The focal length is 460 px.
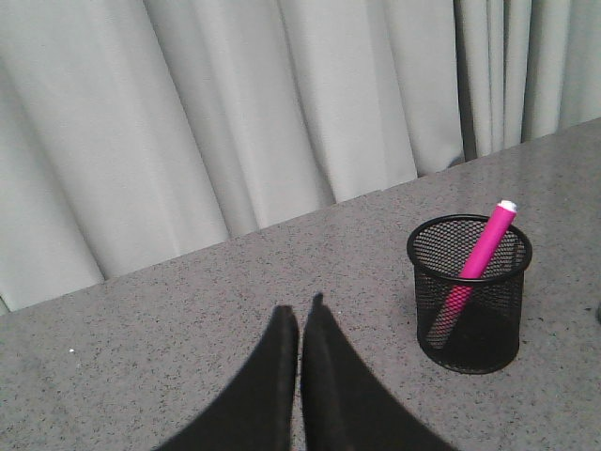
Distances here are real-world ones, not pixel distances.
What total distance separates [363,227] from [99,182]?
32.3cm

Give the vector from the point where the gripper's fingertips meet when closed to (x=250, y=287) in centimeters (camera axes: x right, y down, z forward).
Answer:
(-5.6, 5.6, 39.6)

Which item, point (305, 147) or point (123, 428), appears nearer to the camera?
point (123, 428)

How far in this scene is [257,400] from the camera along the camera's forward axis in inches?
2.82

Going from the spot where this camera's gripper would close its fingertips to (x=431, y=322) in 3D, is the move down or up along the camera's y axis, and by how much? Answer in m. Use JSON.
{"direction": "down", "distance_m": 0.058}

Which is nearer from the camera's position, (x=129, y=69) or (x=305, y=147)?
(x=129, y=69)

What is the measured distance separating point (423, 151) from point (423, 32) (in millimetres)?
174

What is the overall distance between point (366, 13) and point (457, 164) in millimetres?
309

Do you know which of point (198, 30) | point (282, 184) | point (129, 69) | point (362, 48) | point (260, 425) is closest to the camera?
point (260, 425)

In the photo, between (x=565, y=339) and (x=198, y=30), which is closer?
(x=565, y=339)

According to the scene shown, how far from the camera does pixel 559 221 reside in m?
0.523

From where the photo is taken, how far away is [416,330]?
41.5 centimetres

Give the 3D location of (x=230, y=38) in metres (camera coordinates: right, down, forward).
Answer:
(-0.075, -0.177, 0.492)

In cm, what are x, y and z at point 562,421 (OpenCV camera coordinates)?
(18.0, 14.8, 32.2)

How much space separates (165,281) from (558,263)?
0.424 m

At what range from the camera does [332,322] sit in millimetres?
101

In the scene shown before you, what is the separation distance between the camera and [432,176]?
0.665 metres

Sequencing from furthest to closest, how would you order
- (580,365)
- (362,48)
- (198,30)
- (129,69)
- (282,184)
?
(282,184) → (362,48) → (198,30) → (129,69) → (580,365)

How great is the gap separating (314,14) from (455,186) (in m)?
0.291

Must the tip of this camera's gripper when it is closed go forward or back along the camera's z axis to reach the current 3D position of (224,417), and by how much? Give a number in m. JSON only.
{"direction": "back", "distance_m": 0.049}

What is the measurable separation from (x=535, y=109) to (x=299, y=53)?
39.4cm

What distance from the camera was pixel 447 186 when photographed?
0.634m

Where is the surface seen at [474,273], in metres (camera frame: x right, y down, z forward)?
(0.134, 0.052, 0.359)

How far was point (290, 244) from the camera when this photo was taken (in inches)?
22.57

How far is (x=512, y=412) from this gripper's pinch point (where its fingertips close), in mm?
289

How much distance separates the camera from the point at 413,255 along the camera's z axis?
1.162 ft

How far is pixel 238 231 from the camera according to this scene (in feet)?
2.072
